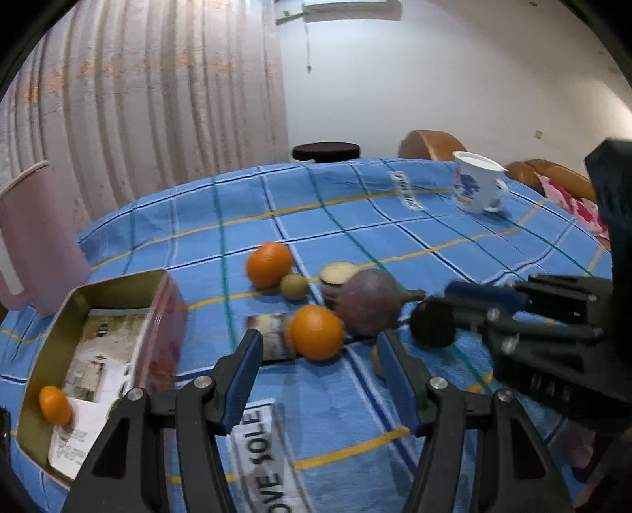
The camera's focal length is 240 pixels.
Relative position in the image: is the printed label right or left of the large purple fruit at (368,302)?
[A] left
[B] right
A

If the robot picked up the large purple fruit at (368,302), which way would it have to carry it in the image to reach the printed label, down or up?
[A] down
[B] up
A

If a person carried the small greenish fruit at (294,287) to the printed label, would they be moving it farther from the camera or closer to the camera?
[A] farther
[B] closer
B

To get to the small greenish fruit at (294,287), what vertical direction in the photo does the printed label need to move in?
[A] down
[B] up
B

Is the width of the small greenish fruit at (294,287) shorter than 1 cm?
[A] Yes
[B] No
B

